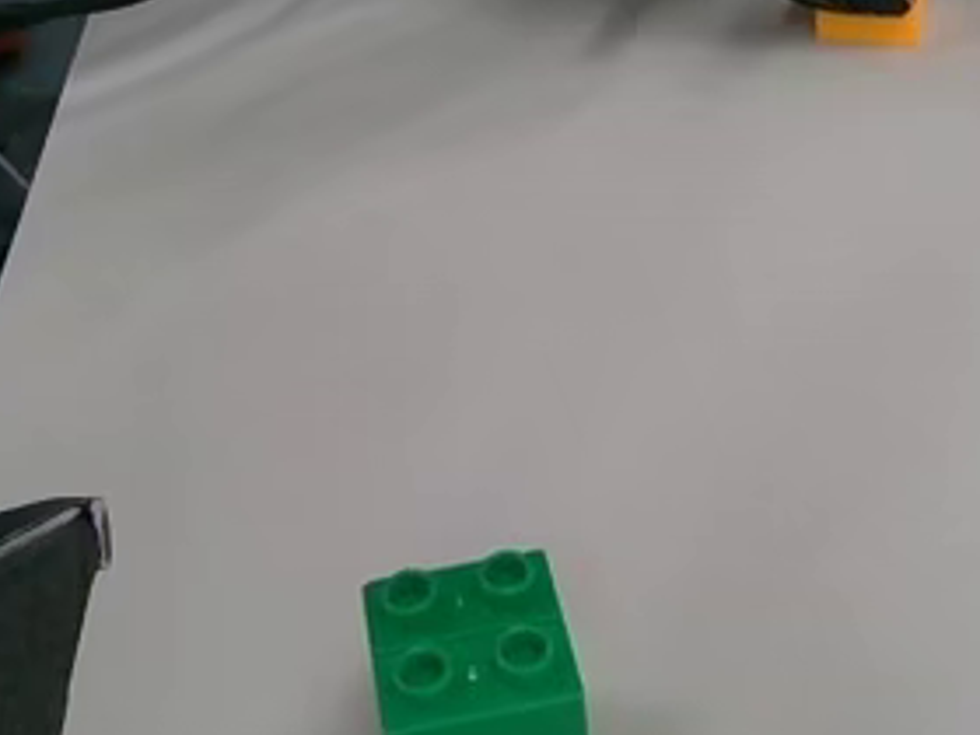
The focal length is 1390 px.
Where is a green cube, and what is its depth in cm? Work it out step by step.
Position in the image: (477, 687)
Endpoints: (383, 722), (579, 683)
Size in the image = √((579 - 383)² + (722 - 683)²) = 200 px
Real size ≈ 2.9 cm
Depth = focal length · real size / size in the image = 1390 · 2.9 / 200 = 20.2 cm
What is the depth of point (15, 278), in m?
0.364
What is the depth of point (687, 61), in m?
0.420
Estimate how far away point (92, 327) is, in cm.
34.5
